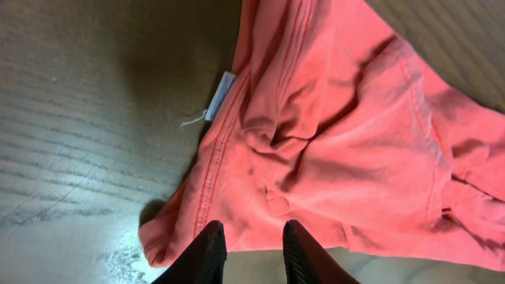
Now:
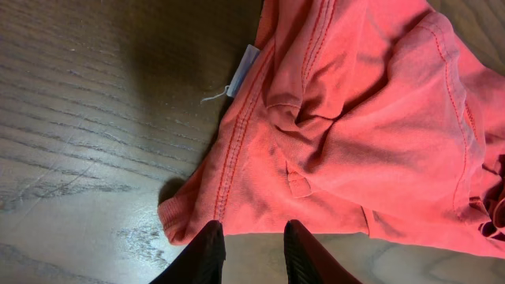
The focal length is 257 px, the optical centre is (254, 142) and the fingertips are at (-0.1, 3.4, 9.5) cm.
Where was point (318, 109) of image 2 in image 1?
[293, 130]
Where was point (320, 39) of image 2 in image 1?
[292, 67]
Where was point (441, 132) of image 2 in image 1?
[410, 150]
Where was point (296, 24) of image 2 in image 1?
[269, 53]
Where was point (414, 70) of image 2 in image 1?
[382, 93]
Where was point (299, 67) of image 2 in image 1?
[273, 92]
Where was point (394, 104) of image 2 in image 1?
[365, 124]
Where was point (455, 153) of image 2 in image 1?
[424, 168]
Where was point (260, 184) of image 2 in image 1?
[240, 203]
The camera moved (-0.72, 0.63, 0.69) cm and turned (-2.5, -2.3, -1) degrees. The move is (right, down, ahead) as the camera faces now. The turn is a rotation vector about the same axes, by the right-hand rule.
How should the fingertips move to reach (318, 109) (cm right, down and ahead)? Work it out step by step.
Same point in image 1: (293, 130)
Lens distortion: small
With the camera's turn undone = (293, 130) rotated by (2.5, 2.3, 1) degrees = (304, 119)
Shift in x = 304 - 318 = -14 px
Pixels from centre = 304 - 254 = 50 px
Depth = (focal length * move right - pixels from centre * move ahead) / shift = (257 * (-0.72) - 50 * 0.69) / (-14) = (-185.04 - 34.5) / (-14) = -219.54 / (-14) = 15.7 cm
Right of the camera = (x - centre x) * depth / focal length = (318 - 254) * 15.7 / 257 = 3.9 cm
Down from the camera = (y - centre y) * depth / focal length = (109 - 142) * 15.7 / 257 = -2.0 cm
Offset = (right, down, depth) - fingertips = (3.9, -2.0, 15.7) - (-0.1, 3.4, 9.5) = (4.0, -5.4, 6.2) cm
If I closed now, would that point be between the fingertips? no
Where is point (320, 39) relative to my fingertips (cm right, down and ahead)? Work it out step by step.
Same point in image 1: (292, 67)
Lens distortion: small
With the camera's turn undone = (292, 67) rotated by (2.5, 2.3, 1) degrees = (305, 55)
Shift in y = 55 - 39 = 16 px
Pixels from centre = 55 - 142 = -87 px
Depth = (focal length * move down - pixels from centre * move ahead) / shift = (257 * 0.63 - (-87) * 0.69) / 16 = (161.91 - (-60.03)) / 16 = 221.94 / 16 = 13.9 cm
Right of the camera = (x - centre x) * depth / focal length = (320 - 254) * 13.9 / 257 = 3.6 cm
Down from the camera = (y - centre y) * depth / focal length = (39 - 142) * 13.9 / 257 = -5.6 cm
Offset = (right, down, depth) - fingertips = (3.6, -5.6, 13.9) - (-0.1, 3.4, 9.5) = (3.7, -9.0, 4.4) cm
If I closed now, would that point be between the fingertips? no
